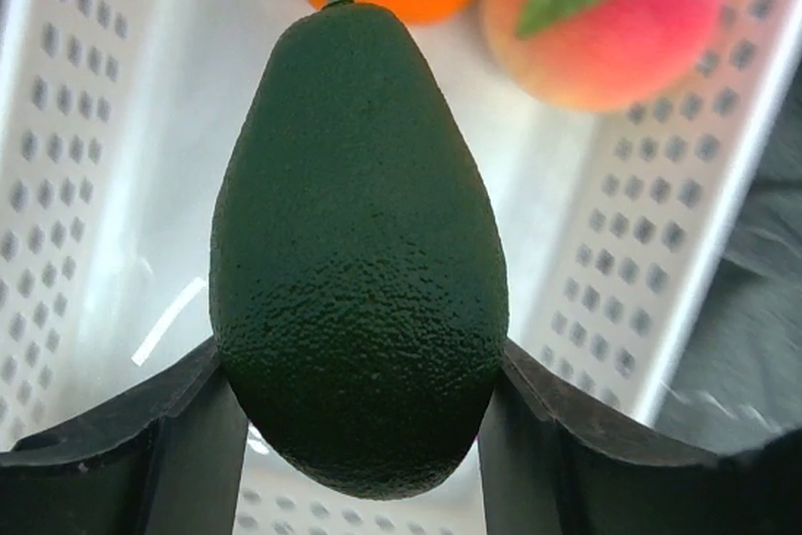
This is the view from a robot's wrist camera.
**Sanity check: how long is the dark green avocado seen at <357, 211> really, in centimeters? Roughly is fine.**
Probably 10 centimeters.

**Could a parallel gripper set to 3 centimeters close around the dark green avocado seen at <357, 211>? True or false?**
False.

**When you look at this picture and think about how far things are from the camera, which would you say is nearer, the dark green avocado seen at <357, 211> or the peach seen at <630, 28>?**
The closer one is the dark green avocado.

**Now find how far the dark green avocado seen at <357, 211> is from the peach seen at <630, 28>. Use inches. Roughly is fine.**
The distance is about 5 inches.

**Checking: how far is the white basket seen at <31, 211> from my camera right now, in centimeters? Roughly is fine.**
Maybe 18 centimeters.

